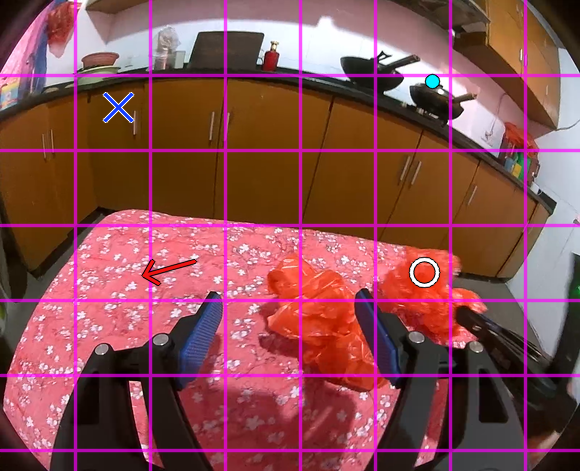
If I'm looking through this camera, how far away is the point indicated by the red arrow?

0.198m

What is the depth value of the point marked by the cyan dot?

0.961m

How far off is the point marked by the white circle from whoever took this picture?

0.185m

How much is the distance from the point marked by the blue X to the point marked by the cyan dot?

1.759m

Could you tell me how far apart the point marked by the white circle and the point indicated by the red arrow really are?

0.284m

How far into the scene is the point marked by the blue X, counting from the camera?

0.637m

